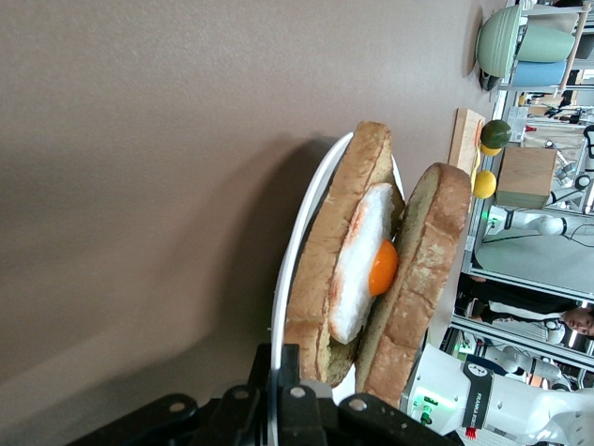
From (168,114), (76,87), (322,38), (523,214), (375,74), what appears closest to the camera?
(76,87)

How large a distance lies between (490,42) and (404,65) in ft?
1.39

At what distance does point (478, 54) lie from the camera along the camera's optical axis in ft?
2.18

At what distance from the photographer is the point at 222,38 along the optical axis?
5.47 inches

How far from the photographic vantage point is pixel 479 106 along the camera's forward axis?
86.8 centimetres

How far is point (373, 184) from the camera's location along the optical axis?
186mm

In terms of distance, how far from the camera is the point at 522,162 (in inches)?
103.66

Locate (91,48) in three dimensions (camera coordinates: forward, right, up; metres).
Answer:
(0.099, -0.056, 0.048)

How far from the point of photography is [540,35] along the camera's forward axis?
0.86 meters

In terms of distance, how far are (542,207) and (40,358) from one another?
121.79 inches

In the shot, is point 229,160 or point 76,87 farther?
point 229,160

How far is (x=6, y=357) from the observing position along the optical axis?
0.10m

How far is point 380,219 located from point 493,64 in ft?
2.05

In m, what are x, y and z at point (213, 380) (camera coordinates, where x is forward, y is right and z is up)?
(0.176, -0.041, -0.077)

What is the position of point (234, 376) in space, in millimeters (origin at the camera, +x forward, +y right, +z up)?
(191, -33, -82)

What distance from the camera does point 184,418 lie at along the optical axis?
105mm

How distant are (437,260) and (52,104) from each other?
162mm

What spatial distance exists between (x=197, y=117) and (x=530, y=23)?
1048 mm

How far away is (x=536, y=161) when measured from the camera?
8.556ft

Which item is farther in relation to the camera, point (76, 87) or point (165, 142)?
point (165, 142)

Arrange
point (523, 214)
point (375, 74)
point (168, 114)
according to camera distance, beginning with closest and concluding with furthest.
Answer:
point (168, 114) < point (375, 74) < point (523, 214)

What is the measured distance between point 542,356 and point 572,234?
139.7 cm

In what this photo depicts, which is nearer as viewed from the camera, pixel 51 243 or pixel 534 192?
pixel 51 243
